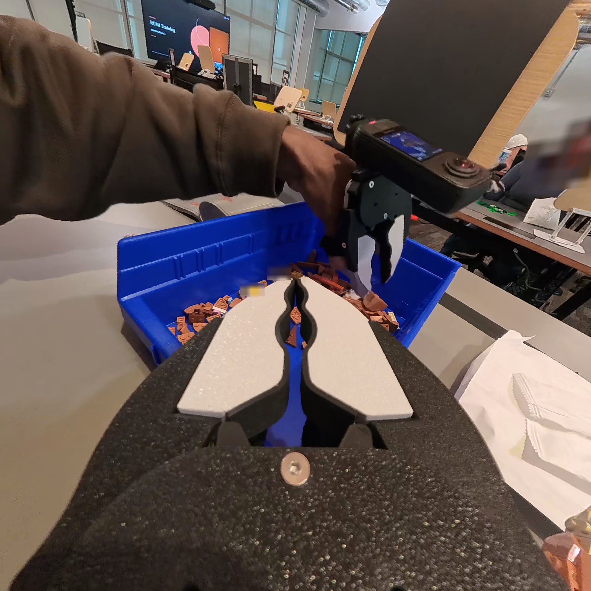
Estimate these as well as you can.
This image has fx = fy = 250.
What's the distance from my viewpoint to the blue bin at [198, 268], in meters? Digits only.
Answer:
0.261
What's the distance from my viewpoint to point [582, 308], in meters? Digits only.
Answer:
2.385
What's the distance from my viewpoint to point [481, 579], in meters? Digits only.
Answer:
0.038
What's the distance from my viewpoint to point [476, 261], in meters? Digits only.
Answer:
2.188
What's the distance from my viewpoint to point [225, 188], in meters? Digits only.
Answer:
0.262
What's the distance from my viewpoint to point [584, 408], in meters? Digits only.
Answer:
0.227
